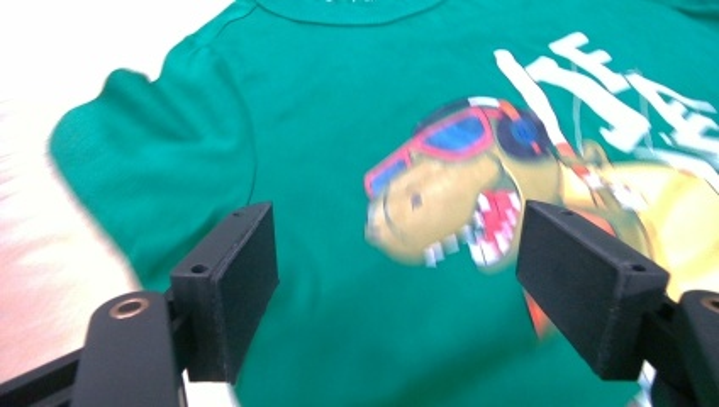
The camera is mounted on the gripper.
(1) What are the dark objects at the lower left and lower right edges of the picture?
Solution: The gripper's fingers
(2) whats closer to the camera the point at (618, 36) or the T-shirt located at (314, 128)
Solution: The T-shirt located at (314, 128).
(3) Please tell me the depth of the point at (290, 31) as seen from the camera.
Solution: Approximately 0.235 m.
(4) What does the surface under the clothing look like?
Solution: Pale, pinkish-white surface
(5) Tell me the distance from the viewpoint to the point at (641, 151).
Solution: Approximately 0.178 m.
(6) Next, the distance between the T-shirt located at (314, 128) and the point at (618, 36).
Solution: Approximately 0.197 m.
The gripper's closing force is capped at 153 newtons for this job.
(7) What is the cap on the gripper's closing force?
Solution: 153 newtons
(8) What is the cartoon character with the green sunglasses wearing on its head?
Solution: The sunglasses are pink-framed with blue lenses, not green, and it seems to be wearing headphones.
